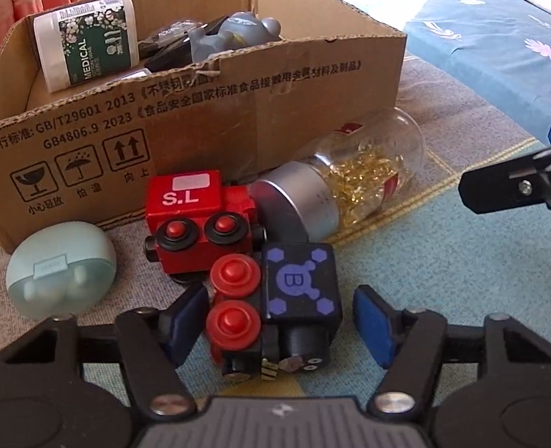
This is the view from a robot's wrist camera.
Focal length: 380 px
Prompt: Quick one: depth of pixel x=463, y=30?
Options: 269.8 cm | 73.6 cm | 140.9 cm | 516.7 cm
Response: 73.6 cm

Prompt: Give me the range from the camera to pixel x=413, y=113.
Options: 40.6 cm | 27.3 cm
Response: 27.3 cm

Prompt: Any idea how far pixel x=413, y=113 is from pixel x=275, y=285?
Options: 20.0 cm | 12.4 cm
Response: 20.0 cm

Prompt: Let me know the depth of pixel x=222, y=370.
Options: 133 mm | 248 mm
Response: 133 mm

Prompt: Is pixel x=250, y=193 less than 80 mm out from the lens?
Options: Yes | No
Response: No

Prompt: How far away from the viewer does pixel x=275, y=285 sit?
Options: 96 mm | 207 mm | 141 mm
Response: 141 mm

